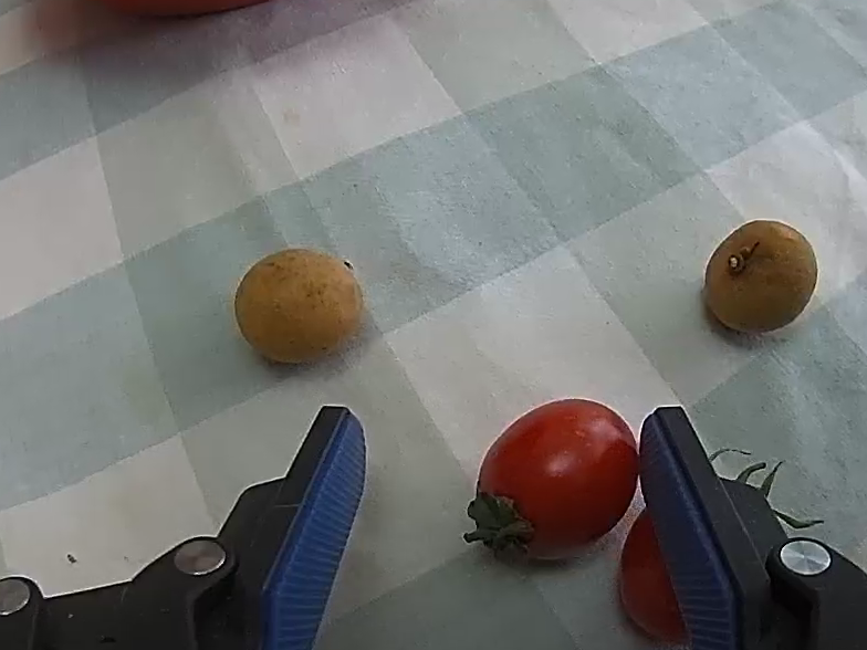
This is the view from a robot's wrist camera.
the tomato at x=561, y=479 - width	2.8 centimetres.
